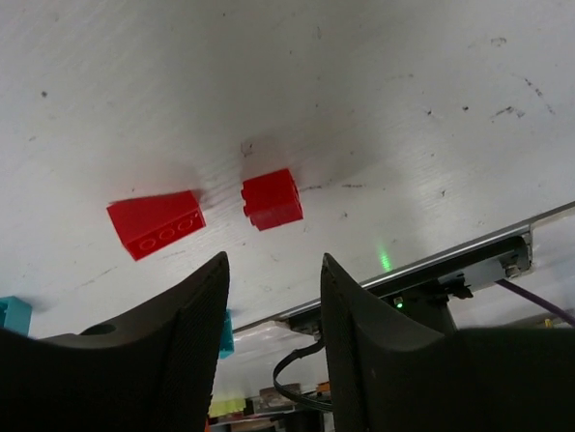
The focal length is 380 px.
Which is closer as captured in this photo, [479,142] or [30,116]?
[30,116]

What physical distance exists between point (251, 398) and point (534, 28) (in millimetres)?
899

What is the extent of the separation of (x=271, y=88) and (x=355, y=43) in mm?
28

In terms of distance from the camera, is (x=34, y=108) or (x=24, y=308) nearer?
(x=34, y=108)

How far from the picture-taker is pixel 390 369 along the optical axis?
48 mm

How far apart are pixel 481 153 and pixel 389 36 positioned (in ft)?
0.285

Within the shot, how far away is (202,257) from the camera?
20.5 centimetres

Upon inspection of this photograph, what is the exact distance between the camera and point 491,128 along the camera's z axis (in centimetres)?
15.4

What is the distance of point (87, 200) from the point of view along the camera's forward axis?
145 mm

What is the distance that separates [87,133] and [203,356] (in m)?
0.076

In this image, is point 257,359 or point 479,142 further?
point 257,359

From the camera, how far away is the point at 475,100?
138mm

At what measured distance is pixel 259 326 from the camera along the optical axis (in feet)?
1.072

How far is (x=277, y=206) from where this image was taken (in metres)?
0.146

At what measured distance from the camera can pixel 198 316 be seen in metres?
0.094

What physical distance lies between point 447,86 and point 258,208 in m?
0.080

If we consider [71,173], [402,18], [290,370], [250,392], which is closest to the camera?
[402,18]

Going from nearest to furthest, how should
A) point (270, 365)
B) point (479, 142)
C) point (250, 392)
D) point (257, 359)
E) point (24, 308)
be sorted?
point (479, 142) → point (24, 308) → point (257, 359) → point (270, 365) → point (250, 392)

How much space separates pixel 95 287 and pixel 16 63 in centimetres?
14.6

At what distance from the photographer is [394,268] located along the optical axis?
10.88 inches

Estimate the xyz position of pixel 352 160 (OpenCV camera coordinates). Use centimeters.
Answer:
(2.7, -2.3, 15.5)

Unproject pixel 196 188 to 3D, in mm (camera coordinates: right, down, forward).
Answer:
(-36, -11, 152)

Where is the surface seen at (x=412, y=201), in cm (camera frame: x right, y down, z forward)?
(6.4, -0.7, 19.4)
